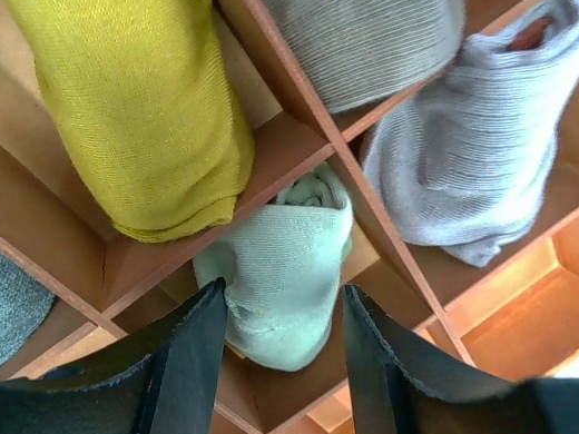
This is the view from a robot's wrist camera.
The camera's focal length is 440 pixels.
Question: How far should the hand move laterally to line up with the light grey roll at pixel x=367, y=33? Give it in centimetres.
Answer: 2.2 right

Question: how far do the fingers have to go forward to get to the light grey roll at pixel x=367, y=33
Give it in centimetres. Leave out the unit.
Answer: 2.5

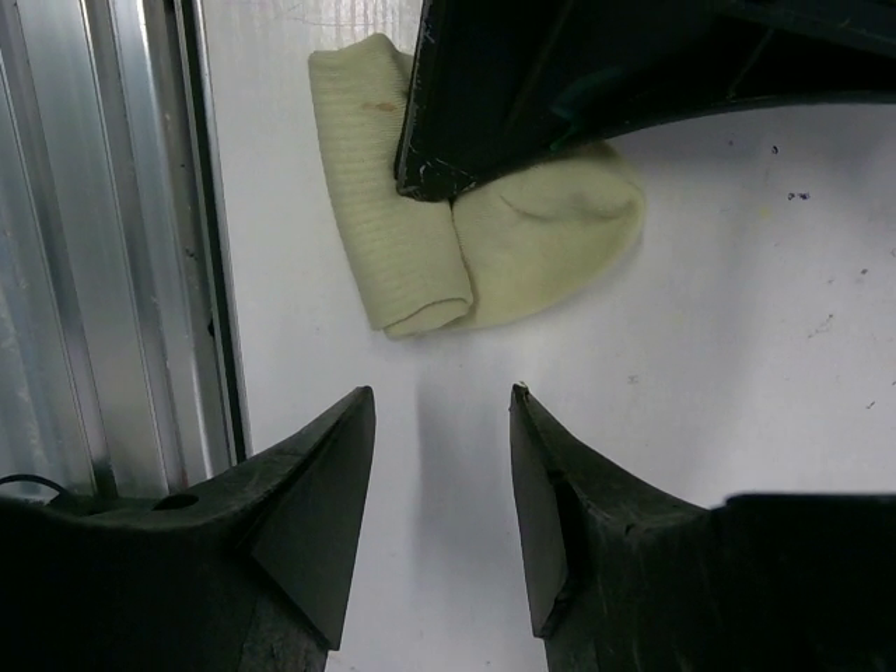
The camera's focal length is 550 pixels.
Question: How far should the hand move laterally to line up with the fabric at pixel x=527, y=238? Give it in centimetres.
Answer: 2.5 right

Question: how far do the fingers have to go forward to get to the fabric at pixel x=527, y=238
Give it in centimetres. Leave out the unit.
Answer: 4.5

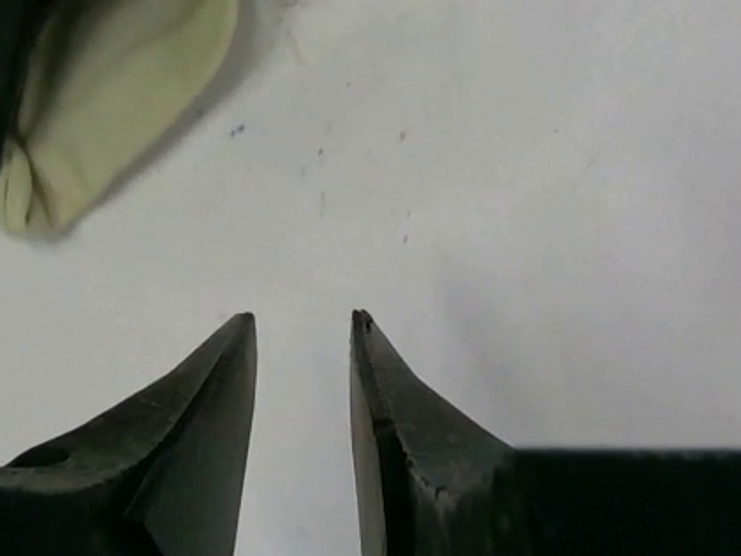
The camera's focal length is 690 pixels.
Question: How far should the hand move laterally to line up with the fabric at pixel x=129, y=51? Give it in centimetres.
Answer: 7.1 left

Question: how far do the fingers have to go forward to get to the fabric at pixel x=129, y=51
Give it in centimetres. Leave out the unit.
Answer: 14.5

